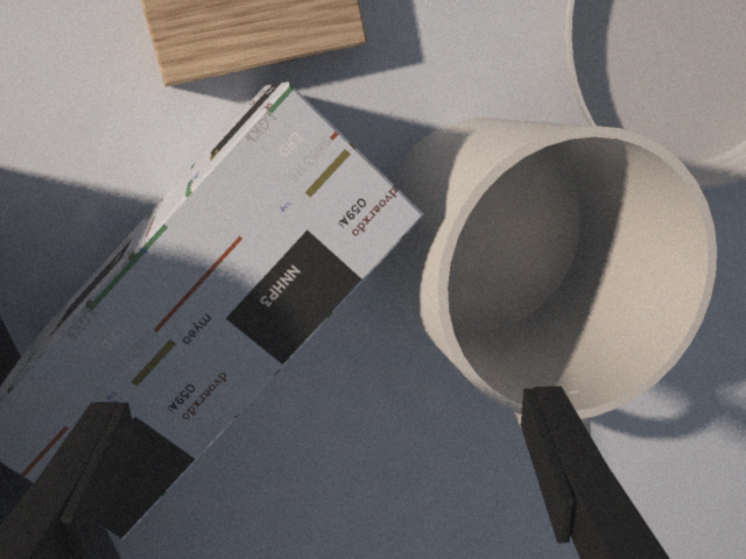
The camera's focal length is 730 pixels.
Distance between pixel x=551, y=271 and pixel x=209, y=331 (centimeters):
16.0 centimetres
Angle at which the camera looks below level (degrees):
71°
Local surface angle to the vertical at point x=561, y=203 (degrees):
90°
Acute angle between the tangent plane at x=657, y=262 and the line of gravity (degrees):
0°
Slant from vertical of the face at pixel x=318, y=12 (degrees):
90°
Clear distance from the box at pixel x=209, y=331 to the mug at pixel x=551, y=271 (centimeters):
0.8 centimetres
